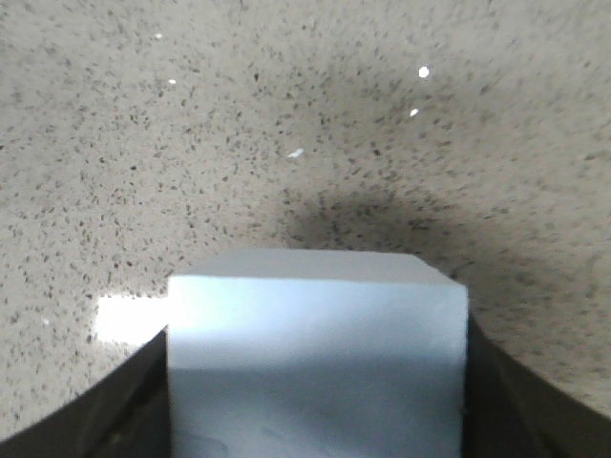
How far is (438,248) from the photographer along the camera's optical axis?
0.644ft

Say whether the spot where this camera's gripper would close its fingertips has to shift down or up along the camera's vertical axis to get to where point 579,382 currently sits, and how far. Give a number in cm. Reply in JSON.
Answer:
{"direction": "down", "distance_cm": 3.5}

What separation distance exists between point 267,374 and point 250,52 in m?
0.151

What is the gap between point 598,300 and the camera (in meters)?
0.194

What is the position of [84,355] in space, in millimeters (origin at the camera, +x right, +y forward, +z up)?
(-92, 199, -58)

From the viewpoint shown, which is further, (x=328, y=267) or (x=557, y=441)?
(x=328, y=267)

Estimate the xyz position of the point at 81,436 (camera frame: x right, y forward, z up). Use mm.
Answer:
(-31, 67, -31)

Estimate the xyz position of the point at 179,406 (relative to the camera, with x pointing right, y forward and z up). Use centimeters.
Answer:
(-2.4, 9.2, -3.7)

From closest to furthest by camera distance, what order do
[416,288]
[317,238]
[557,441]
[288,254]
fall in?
[557,441] < [416,288] < [288,254] < [317,238]

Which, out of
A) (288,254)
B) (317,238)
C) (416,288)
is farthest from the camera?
(317,238)

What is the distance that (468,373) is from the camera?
0.090m

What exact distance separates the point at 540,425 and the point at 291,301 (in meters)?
0.045

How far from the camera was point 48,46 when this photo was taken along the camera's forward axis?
0.675 feet

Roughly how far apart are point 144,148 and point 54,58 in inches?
2.20

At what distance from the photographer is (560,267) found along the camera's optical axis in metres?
0.195

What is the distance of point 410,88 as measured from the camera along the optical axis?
0.656ft

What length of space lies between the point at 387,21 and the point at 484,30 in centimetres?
4.1

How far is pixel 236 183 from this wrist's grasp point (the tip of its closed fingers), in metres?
0.100

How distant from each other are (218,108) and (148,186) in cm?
4.5

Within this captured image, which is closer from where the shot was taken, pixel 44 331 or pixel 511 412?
pixel 511 412

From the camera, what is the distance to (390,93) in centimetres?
20.0

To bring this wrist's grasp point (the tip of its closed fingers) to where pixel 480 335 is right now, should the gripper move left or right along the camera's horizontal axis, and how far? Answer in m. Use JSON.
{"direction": "right", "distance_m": 0.033}

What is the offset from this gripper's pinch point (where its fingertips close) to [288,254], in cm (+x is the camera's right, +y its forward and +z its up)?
(-0.7, 1.4, 2.2)

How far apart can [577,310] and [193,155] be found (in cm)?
17.2

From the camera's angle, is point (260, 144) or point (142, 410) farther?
point (260, 144)

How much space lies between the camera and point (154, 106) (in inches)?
7.99

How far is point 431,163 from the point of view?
7.80 inches
